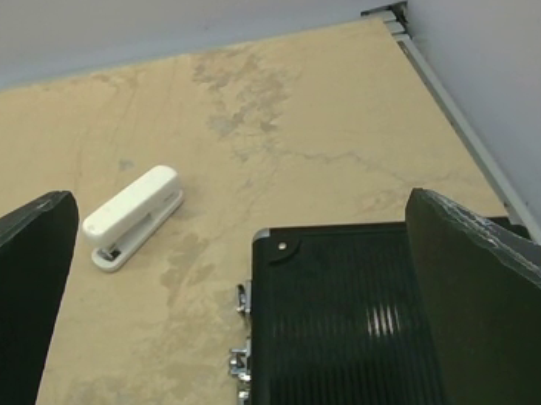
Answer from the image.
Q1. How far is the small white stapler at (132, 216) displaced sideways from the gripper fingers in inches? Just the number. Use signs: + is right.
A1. -3.7

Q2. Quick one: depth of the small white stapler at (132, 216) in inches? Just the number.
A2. 19.7

